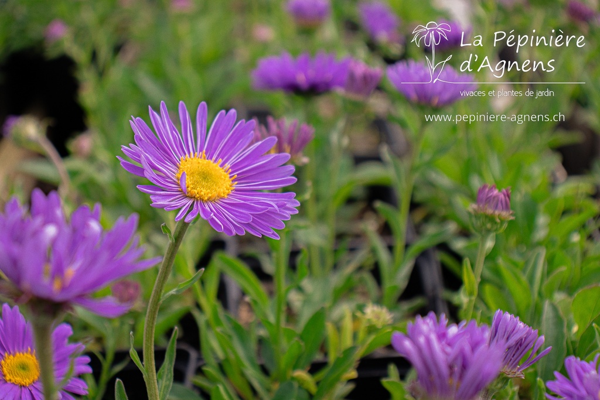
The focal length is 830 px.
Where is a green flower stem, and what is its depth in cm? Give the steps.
Location: (280, 299)
Edges: (279, 378), (283, 229)
Span in pixels = √((283 - 279)² + (378 - 229)²) = 149 px
Actual span ≈ 4.7 cm
Distance from the camera = focal length × actual span / span in pixels = 830 × 4.7 / 149 = 26.2 cm
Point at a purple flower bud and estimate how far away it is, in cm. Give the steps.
Location: (515, 343)
Edges: (497, 310), (529, 366)
Span in pixels = √((529 - 497)² + (366 - 310)²) = 64 px
Actual span ≈ 1.6 cm
Distance from the camera = focal length × actual span / span in pixels = 830 × 1.6 / 64 = 20.8 cm
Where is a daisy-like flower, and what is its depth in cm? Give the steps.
Location: (211, 172)
Edges: (134, 136), (296, 209)
Span in pixels = √((296 - 134)² + (209 - 136)²) = 178 px
Actual span ≈ 4.6 cm
Distance from the camera = focal length × actual span / span in pixels = 830 × 4.6 / 178 = 21.4 cm
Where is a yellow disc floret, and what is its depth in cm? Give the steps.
Location: (205, 178)
Edges: (179, 164), (231, 191)
Span in pixels = √((231 - 179)² + (191 - 164)²) = 59 px
Actual span ≈ 1.5 cm
Distance from the camera = focal length × actual span / span in pixels = 830 × 1.5 / 59 = 21.1 cm
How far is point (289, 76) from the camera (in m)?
0.306
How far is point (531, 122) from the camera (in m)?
0.391
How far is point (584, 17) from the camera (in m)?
0.367
